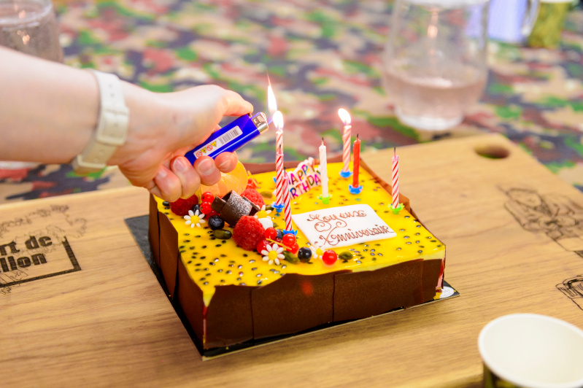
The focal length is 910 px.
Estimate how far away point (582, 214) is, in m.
0.80
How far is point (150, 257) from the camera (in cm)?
73.1
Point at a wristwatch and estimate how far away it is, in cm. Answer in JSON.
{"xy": [105, 126], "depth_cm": 59.5}
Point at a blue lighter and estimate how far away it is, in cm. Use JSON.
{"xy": [230, 136], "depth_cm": 67.2}
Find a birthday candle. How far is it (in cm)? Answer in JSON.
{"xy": [279, 156], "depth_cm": 67.6}
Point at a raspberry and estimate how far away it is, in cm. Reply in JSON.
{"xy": [248, 233], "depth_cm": 65.5}
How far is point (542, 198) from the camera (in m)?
0.82
